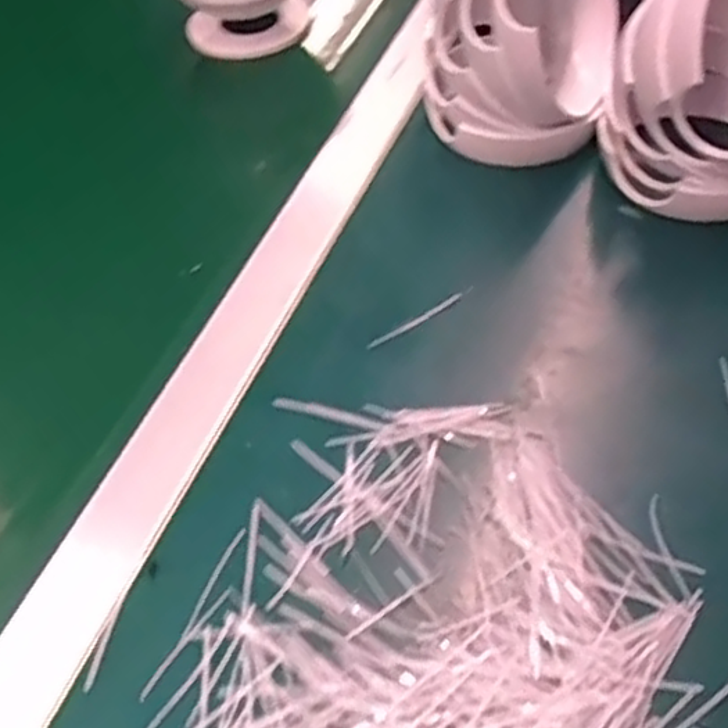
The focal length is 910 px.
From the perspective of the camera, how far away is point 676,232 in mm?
521

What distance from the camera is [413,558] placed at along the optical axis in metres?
0.393

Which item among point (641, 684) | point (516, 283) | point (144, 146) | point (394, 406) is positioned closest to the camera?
point (641, 684)

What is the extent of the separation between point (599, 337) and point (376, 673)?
20.6cm

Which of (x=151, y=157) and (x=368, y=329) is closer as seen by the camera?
(x=368, y=329)

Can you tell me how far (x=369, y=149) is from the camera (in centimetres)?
57.4

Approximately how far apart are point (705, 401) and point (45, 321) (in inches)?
21.36

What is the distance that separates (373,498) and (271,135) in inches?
15.57

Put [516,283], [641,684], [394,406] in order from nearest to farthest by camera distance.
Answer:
[641,684]
[394,406]
[516,283]

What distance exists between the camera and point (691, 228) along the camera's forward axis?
1.712 feet

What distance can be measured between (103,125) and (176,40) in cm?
8.7

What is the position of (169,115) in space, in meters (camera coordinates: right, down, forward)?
(-0.146, -0.187, 0.691)

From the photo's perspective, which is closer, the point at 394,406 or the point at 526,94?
the point at 394,406

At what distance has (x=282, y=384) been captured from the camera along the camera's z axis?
0.461 m

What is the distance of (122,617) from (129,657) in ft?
0.060

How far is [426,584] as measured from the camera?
1.259 feet

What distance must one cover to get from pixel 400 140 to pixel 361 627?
1.062 feet

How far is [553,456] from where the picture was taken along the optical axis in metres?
0.424

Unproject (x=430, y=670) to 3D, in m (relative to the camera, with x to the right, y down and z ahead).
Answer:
(0.026, 0.120, 0.358)

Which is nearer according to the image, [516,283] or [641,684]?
[641,684]

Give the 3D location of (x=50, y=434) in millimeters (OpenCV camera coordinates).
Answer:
(-264, 59, 780)

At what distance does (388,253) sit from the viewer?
51.8 centimetres

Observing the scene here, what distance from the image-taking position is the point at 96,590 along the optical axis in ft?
1.304
